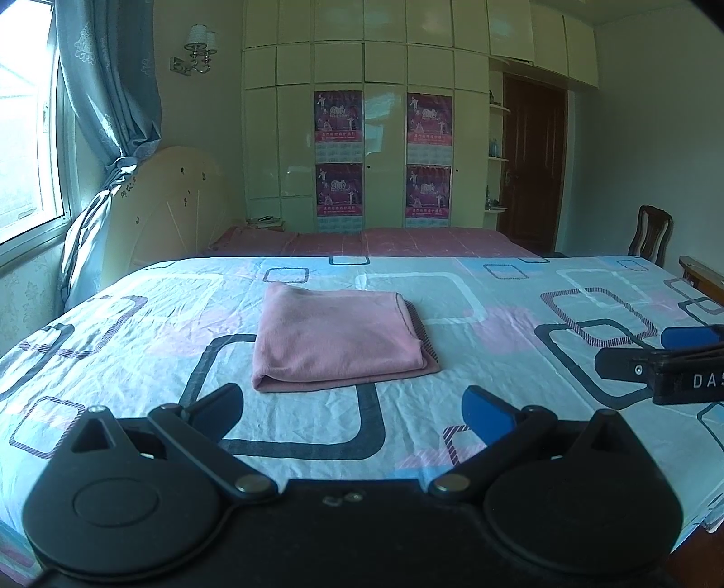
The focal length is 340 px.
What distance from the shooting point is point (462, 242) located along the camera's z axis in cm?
190.8

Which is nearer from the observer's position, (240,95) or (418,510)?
(418,510)

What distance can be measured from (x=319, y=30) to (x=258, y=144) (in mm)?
1087

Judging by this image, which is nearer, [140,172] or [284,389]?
[284,389]

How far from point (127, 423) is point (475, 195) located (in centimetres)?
301.1

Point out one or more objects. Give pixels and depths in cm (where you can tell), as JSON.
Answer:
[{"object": "pink garment", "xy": [340, 337], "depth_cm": 46.4}, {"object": "pink cover", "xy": [385, 240], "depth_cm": 194.7}, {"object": "dark door", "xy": [532, 168], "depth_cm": 298.4}, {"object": "patterned bed sheet", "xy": [498, 326], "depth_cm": 56.0}, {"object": "wooden chair", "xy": [652, 233]}]

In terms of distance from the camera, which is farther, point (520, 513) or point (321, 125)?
point (321, 125)

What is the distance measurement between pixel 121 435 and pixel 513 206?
12.198ft

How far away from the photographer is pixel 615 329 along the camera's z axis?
535mm

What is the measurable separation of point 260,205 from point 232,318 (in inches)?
90.97

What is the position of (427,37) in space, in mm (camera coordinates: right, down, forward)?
(589, -2189, 2039)

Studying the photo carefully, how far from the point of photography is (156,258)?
1.228 meters

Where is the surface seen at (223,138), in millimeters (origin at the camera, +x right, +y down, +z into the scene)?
(-901, -1153, 1976)

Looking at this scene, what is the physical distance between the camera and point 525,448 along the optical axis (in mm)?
71

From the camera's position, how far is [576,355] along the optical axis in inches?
18.39

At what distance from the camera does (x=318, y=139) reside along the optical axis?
95.95 inches

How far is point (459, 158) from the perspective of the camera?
2548 millimetres

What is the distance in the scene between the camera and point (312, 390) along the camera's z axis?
404mm
